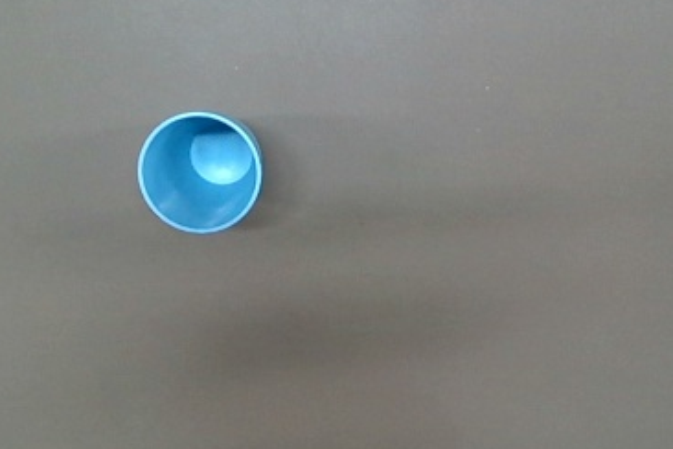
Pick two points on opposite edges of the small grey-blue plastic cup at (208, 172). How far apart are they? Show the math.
Actual span: about 9.2 cm
Endpoints: (138, 172), (262, 172)
Apparent span = 262 - 138 = 124 px
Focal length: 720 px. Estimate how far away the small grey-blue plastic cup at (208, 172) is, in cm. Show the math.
Depth = focal length * actual span / apparent span = 720 * 9.2 / 124 = 53.4 cm
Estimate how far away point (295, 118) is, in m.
0.56
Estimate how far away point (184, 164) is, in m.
0.55
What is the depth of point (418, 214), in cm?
58.7
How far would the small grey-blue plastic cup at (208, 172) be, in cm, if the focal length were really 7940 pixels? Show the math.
Depth = focal length * actual span / apparent span = 7940 * 9.2 / 124 = 589.1 cm
